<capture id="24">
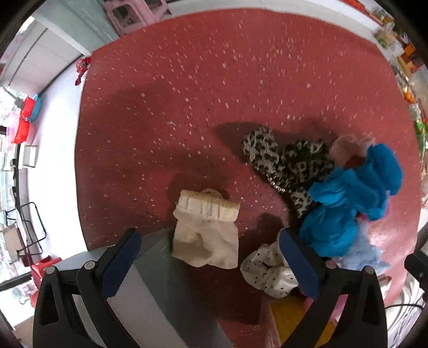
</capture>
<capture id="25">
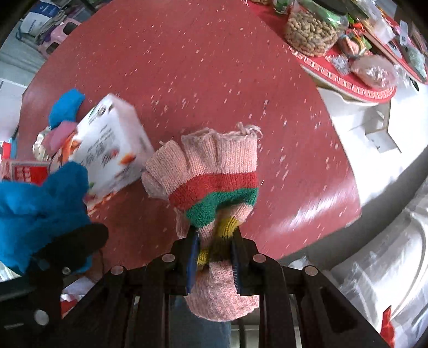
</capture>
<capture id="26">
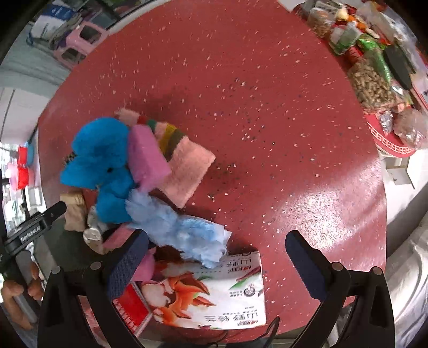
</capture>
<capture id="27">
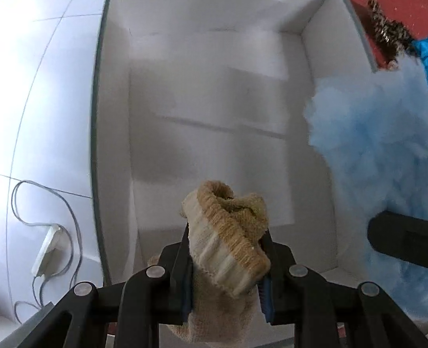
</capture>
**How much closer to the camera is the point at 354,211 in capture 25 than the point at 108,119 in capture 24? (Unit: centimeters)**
4.7 centimetres

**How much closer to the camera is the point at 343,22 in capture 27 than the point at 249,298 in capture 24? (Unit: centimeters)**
3.7 centimetres

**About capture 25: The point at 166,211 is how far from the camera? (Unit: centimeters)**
19.8 centimetres

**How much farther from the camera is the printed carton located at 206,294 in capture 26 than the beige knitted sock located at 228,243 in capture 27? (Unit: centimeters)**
6.3 centimetres

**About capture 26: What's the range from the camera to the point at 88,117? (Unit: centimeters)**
20.8 centimetres

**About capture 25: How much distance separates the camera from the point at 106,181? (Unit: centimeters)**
15.1 centimetres

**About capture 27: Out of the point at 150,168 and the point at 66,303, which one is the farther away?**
The point at 150,168

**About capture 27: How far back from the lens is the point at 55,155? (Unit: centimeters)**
71.7 centimetres

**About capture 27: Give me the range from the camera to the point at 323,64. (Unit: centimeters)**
21.1 centimetres

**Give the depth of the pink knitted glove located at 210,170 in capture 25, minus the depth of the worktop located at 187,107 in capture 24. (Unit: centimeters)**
-9.9 centimetres

